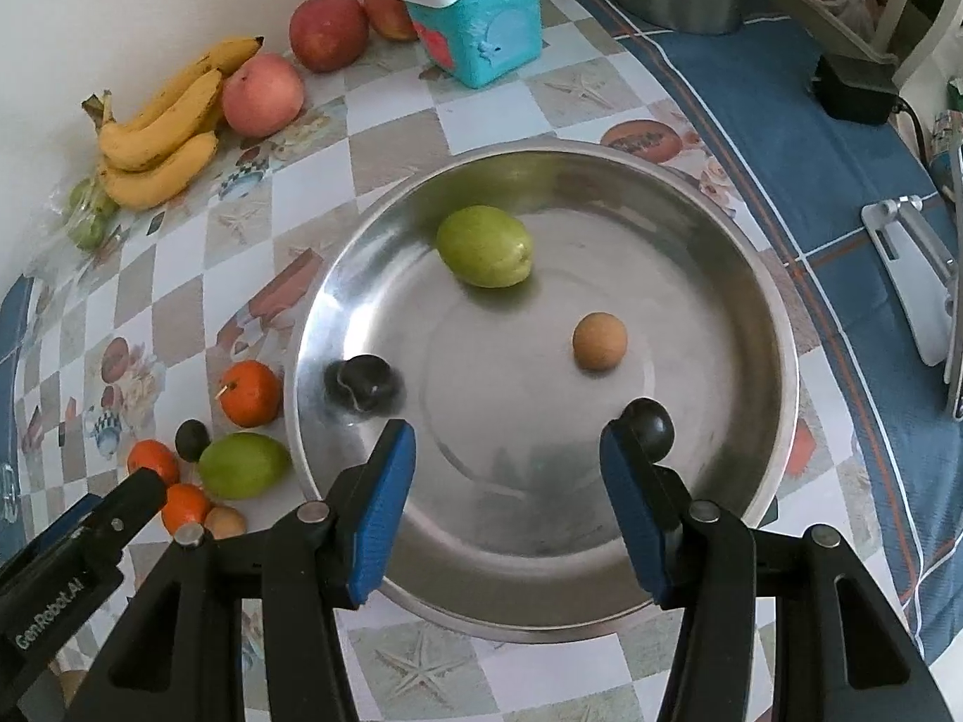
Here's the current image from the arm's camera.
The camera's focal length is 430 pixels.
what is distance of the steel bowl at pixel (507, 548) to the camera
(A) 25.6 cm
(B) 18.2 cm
(B) 18.2 cm
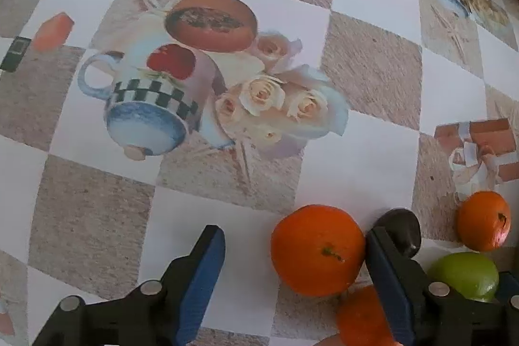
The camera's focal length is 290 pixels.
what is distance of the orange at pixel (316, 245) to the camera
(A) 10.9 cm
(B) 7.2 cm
(A) 10.9 cm
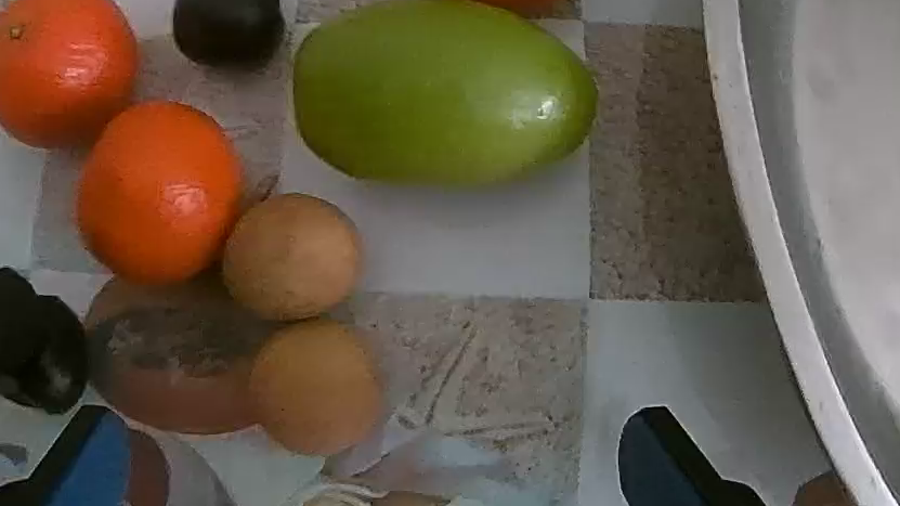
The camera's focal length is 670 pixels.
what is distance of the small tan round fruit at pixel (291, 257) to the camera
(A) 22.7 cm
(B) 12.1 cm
(B) 12.1 cm
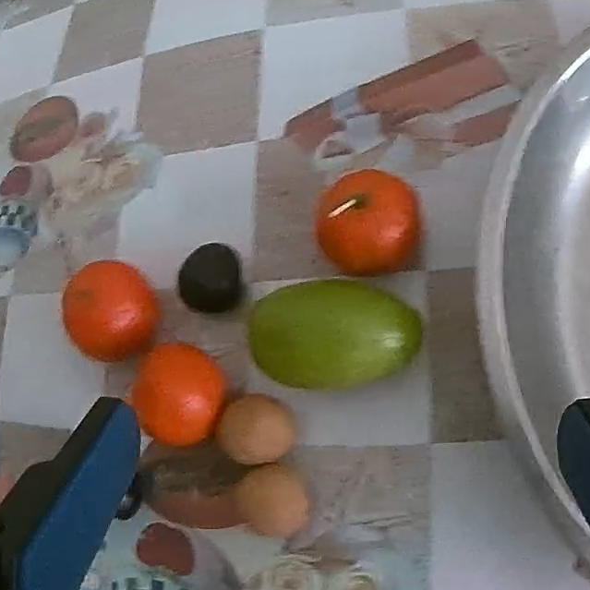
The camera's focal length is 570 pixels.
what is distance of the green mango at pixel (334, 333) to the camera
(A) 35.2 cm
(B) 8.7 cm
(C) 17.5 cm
(C) 17.5 cm
